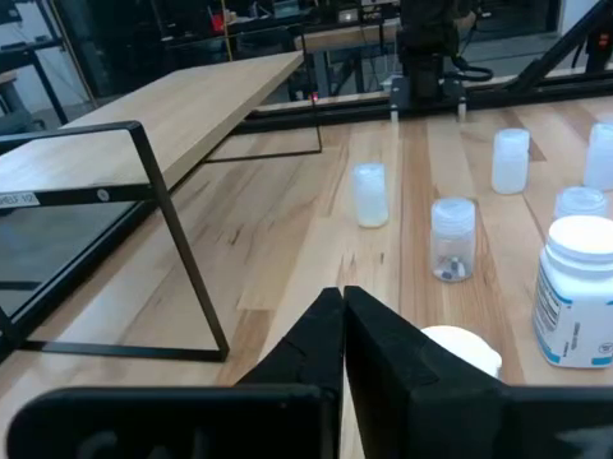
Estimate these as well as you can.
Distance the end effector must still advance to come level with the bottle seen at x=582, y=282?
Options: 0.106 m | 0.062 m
0.106 m
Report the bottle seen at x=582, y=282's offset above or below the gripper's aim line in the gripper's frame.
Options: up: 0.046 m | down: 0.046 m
down: 0.046 m
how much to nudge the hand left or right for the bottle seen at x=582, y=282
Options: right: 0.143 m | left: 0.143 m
right: 0.143 m
